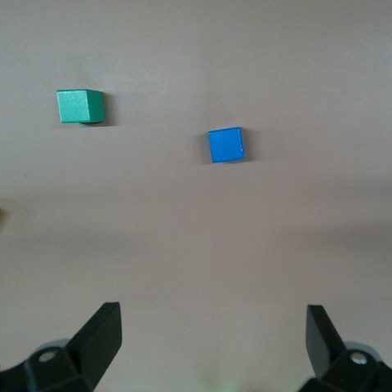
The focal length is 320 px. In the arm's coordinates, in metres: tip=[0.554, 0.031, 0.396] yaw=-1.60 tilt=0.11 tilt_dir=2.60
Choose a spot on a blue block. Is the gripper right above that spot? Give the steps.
Blue block: pixel (225, 145)
Going straight down, the gripper lands at: (242, 182)
Offset right in the picture ~ -0.025 m
Offset up in the picture ~ 0.066 m
Picture right, in the arm's axes = (cos(yaw), sin(yaw)) = (cos(-1.60), sin(-1.60)) = (-0.029, -1.000)
Picture up, in the arm's axes = (-sin(yaw), cos(yaw)) = (1.000, -0.029)
Move = offset right * picture right + offset up * picture up = -0.025 * (-0.029, -1.000) + 0.066 * (1.000, -0.029) = (0.067, 0.023) m
Goal = tip + move = (0.554, 0.031) + (0.067, 0.023) = (0.621, 0.054) m
Length of the move = sqrt(0.067**2 + 0.023**2) = 0.071 m
Lined up (within 0.02 m)? 0.071 >= 0.02, so no
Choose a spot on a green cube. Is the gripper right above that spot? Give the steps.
Green cube: pixel (80, 106)
Going straight down, the gripper lands at: (242, 182)
Offset right in the picture ~ -0.248 m
Offset up in the picture ~ 0.130 m
Picture right, in the arm's axes = (cos(yaw), sin(yaw)) = (cos(-1.60), sin(-1.60)) = (-0.029, -1.000)
Picture up, in the arm's axes = (-sin(yaw), cos(yaw)) = (1.000, -0.029)
Move = offset right * picture right + offset up * picture up = -0.248 * (-0.029, -1.000) + 0.130 * (1.000, -0.029) = (0.137, 0.244) m
Goal = tip + move = (0.554, 0.031) + (0.137, 0.244) = (0.691, 0.275) m
Length of the move = sqrt(0.137**2 + 0.244**2) = 0.280 m
Lined up (within 0.02 m)? 0.280 >= 0.02, so no
